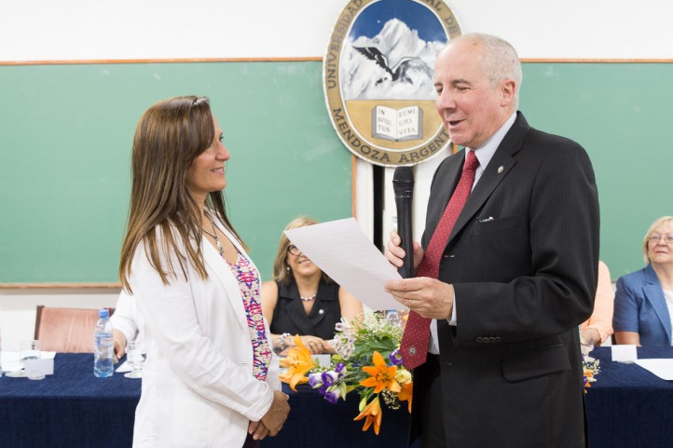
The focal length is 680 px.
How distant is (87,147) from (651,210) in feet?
10.5

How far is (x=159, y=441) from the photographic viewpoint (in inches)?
56.6

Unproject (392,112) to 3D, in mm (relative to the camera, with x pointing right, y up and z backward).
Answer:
(316, 624, -3787)

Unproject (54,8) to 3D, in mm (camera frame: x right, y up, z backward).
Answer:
(-1563, 1196, -3845)

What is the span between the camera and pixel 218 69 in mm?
3817

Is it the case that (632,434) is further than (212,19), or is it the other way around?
(212,19)

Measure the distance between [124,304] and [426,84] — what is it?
2.00 meters

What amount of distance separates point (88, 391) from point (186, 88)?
84.3 inches

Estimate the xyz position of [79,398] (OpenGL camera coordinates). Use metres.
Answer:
(-0.77, -0.52, -2.07)

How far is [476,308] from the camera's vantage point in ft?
4.20

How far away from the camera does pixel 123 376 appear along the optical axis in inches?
90.4

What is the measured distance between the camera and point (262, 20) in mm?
3814

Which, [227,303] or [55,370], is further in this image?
[55,370]

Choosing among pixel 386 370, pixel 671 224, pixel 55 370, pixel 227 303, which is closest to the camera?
pixel 227 303

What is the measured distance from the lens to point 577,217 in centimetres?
130

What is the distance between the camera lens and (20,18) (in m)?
3.85

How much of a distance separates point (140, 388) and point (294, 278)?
1.13 m

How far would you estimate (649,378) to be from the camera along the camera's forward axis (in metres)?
2.14

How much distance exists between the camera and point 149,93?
12.5 ft

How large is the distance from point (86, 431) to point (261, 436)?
31.1 inches

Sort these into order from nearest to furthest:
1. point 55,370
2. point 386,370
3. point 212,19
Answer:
point 386,370
point 55,370
point 212,19

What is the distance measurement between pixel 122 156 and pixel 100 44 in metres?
0.64

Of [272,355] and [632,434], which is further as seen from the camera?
[632,434]
